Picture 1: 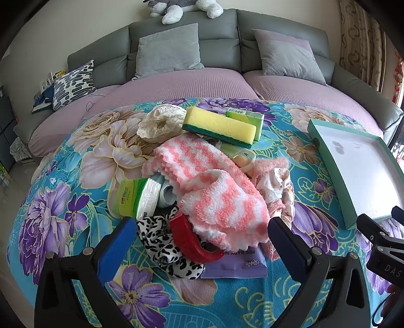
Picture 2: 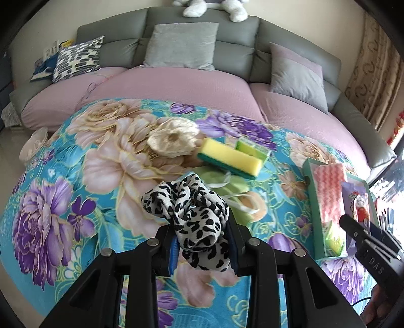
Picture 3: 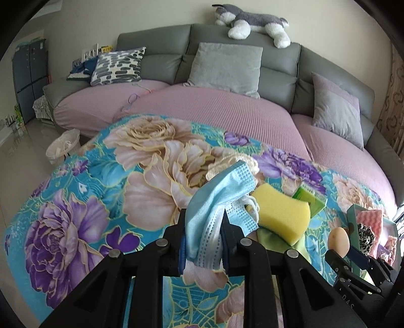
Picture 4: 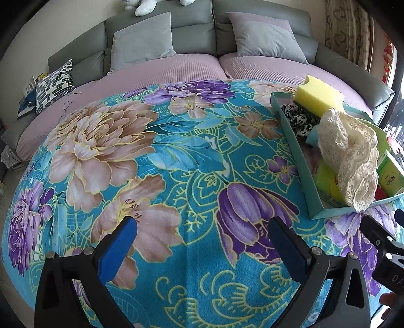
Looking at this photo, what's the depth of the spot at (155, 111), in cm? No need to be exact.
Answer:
~28 cm
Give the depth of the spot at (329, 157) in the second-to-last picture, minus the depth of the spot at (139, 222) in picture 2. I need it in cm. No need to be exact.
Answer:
23 cm
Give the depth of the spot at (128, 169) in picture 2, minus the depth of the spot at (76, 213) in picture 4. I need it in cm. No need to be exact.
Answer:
9 cm
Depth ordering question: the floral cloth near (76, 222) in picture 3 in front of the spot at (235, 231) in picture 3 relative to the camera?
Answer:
no
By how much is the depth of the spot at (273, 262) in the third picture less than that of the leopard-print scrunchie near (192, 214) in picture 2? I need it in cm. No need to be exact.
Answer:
3 cm
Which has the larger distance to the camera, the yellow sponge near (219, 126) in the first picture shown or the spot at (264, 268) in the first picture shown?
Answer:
the yellow sponge near (219, 126) in the first picture shown
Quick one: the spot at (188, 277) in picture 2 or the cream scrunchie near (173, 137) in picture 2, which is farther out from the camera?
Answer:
the cream scrunchie near (173, 137) in picture 2
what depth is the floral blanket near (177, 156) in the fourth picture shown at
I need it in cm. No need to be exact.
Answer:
~20 cm
